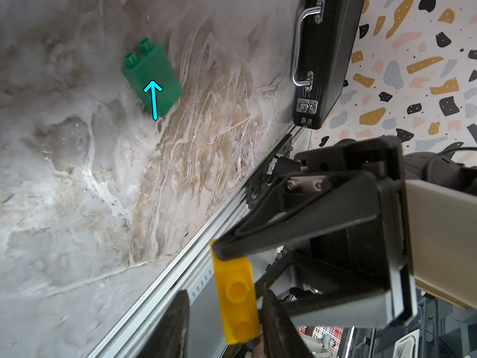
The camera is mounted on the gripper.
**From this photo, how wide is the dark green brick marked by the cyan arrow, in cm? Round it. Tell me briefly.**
I'd say 3 centimetres.

